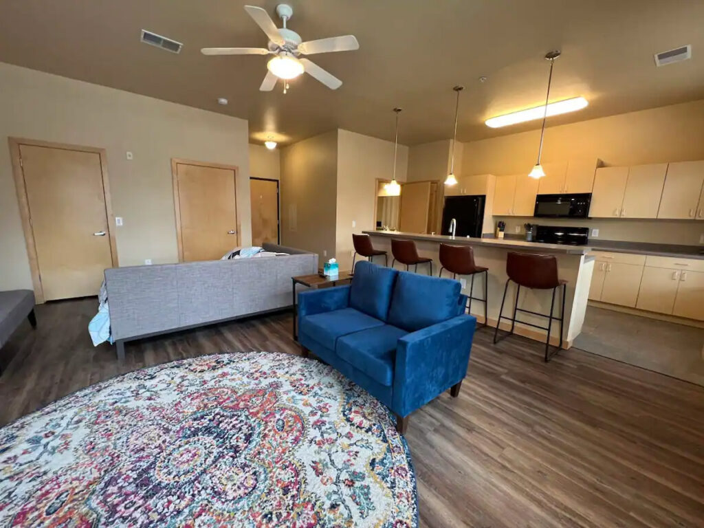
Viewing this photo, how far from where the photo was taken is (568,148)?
4.73m

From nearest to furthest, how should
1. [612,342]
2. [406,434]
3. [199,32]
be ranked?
[406,434]
[199,32]
[612,342]

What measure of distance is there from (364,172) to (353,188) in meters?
0.45

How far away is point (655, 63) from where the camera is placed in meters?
2.81

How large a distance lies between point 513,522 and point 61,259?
5483 millimetres

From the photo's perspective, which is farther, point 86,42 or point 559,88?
point 559,88

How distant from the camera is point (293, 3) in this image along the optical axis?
2195 millimetres

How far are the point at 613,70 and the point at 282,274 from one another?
4.21m

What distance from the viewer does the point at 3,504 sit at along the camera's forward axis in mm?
1236

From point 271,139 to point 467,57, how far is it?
4637mm

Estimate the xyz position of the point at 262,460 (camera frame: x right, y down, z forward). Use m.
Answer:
(-0.48, 1.04, 1.50)

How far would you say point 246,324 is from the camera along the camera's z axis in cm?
337

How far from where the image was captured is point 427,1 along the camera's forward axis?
7.00 ft

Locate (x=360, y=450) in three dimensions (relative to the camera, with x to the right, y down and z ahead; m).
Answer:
(0.05, 1.04, 1.58)

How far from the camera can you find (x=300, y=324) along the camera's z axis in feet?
7.95

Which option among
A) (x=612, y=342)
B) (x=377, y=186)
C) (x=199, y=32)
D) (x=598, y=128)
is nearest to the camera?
(x=199, y=32)

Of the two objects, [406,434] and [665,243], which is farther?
[665,243]

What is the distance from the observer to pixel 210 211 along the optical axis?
4.88 m

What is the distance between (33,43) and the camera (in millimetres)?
2846

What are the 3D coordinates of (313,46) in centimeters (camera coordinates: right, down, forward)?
(-29, -165, 215)

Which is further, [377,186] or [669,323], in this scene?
[377,186]

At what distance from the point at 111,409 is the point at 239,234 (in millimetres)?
3739

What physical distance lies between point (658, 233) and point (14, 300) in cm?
769
